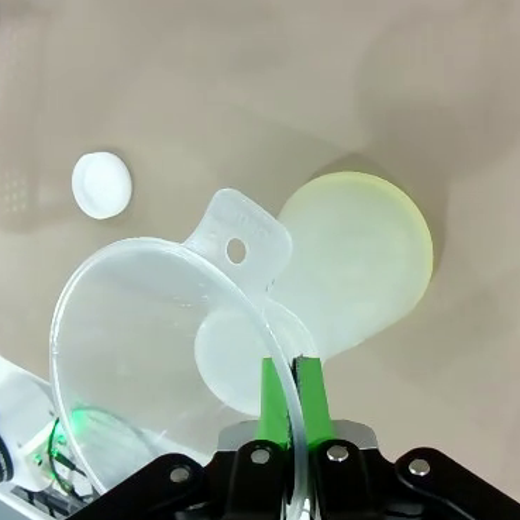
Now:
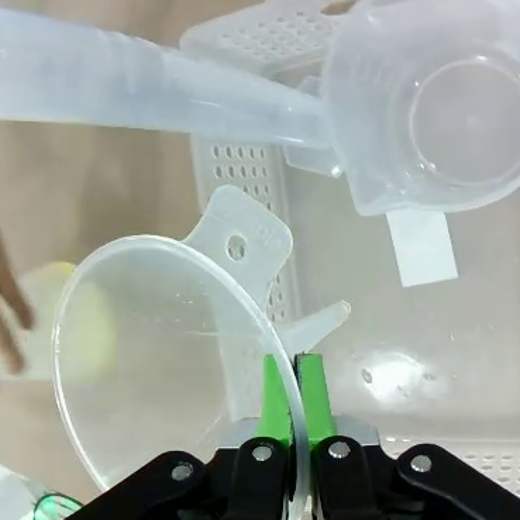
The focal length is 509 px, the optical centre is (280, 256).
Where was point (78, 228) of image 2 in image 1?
[359, 116]
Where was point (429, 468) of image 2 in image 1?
on the gripper
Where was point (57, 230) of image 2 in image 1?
[311, 106]
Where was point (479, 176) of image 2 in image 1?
out of view
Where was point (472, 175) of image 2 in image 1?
out of view
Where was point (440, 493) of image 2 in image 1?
on the gripper
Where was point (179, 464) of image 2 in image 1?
on the gripper
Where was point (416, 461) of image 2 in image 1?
on the gripper
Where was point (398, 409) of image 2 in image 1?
out of view
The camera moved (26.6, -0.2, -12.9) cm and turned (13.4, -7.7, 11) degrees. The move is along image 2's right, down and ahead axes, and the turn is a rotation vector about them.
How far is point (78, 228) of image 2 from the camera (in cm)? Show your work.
Same point in image 1: (359, 116)
Lens distortion: too large to triangulate
Estimated depth ≈ 44.1 cm
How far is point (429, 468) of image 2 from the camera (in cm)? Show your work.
Same point in image 1: it moves with the camera, so can't triangulate
Estimated depth ≈ 9.6 cm
